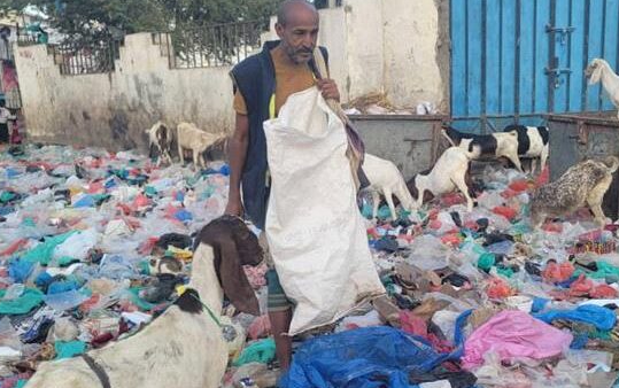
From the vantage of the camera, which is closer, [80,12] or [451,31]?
[451,31]

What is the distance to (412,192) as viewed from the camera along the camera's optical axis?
7540mm

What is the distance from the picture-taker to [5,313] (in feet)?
15.7

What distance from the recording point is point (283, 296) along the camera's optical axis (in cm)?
339

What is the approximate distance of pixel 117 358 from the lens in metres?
2.29

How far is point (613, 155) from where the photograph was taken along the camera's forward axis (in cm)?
601

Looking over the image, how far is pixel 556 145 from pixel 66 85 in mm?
11550

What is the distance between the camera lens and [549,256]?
5414 millimetres

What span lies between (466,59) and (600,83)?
167cm

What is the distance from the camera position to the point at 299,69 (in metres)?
3.25

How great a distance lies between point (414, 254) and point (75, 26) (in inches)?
580

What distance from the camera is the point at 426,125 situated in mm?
7591

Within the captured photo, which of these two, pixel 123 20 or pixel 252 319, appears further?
pixel 123 20

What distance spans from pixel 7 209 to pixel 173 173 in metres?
2.46

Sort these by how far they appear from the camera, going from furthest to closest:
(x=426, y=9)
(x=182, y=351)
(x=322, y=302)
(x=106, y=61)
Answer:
(x=106, y=61) → (x=426, y=9) → (x=322, y=302) → (x=182, y=351)

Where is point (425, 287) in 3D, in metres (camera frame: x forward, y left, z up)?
(4.81, -0.81, -0.66)

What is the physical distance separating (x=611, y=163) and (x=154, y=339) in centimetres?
481

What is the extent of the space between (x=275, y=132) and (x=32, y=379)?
1447 mm

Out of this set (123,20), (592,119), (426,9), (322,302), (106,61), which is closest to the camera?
(322,302)

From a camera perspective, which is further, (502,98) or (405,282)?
(502,98)

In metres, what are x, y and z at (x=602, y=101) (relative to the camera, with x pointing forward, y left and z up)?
(8.70, -3.74, 1.18)

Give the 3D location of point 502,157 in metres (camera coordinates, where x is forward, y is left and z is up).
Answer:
(8.23, -2.31, 0.44)

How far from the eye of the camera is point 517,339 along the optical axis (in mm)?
3635
